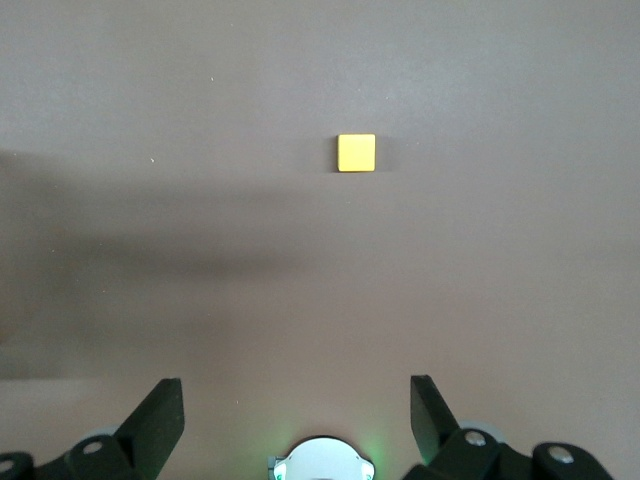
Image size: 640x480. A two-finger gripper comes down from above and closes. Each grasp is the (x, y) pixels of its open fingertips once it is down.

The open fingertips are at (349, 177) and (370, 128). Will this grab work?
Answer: Yes

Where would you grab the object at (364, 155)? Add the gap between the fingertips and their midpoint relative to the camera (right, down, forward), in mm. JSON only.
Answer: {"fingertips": [[331, 152], [379, 152]], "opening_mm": 71, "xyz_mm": [49, -133, 578]}

